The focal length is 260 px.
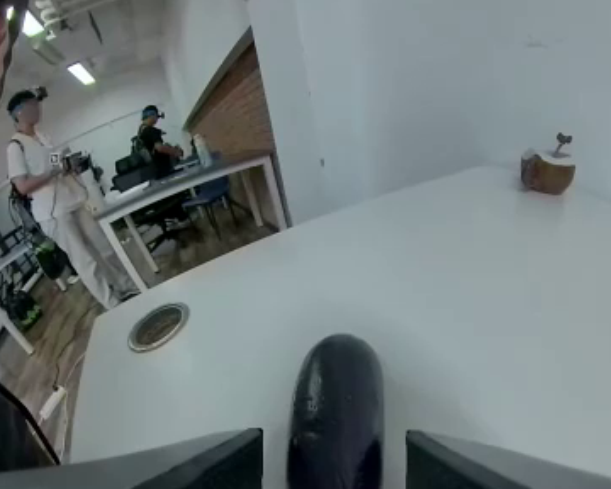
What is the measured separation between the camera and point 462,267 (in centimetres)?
21.9

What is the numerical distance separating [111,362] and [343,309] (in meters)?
0.227

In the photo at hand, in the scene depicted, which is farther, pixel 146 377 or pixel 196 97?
pixel 196 97

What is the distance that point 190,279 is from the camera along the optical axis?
0.992 feet

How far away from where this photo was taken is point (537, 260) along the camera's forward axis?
20.6 cm

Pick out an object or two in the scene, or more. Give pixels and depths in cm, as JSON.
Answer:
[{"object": "eggplant", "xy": [340, 386], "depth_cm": 8.8}]

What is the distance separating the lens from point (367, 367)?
0.315 ft

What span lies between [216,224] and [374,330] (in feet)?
10.941

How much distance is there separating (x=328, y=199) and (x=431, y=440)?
0.960 metres

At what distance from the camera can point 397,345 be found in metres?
0.155

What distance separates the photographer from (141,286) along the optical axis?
1822mm

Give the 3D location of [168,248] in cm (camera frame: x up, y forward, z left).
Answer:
(0.0, 312.8, 174.1)

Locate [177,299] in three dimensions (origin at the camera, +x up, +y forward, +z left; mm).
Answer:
(-57, 269, 145)

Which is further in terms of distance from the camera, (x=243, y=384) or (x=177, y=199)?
(x=177, y=199)

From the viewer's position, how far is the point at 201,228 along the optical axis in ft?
11.542

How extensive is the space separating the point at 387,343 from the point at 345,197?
0.898 metres

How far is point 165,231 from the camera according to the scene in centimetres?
323.2
